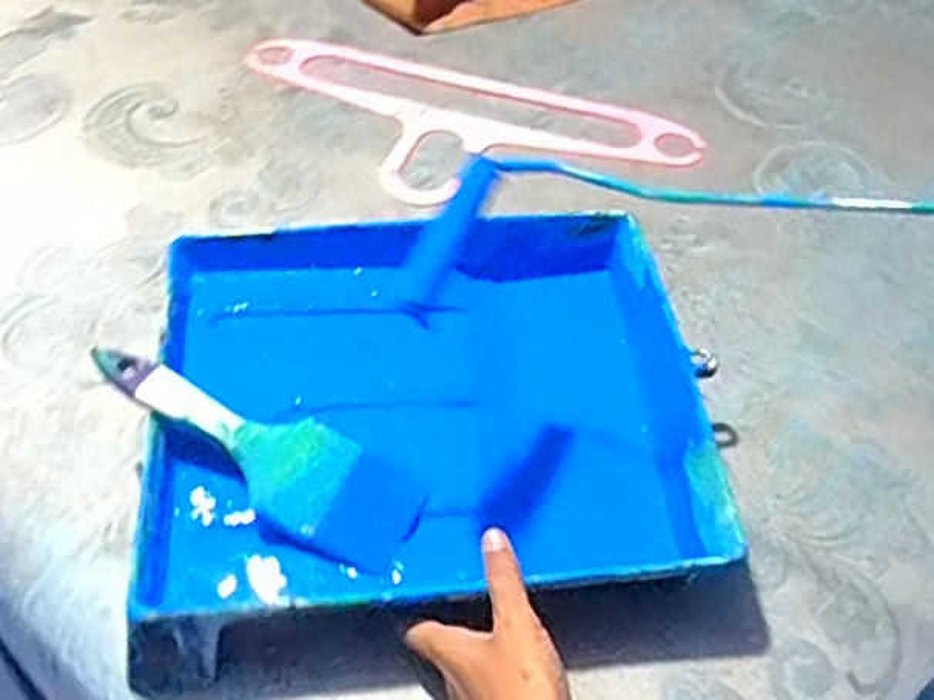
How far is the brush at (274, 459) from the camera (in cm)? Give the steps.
Opposite edges: (92, 357), (412, 535)
Real span parallel to the image plane ≈ 22.1 cm
Span in the image = sqrt((412 - 92)^2 + (535 - 357)^2) = 366 px
Focal length ≈ 940 px
Distance from the camera = focal length * real span / span in the image = 940 * 22.1 / 366 = 56.8 cm
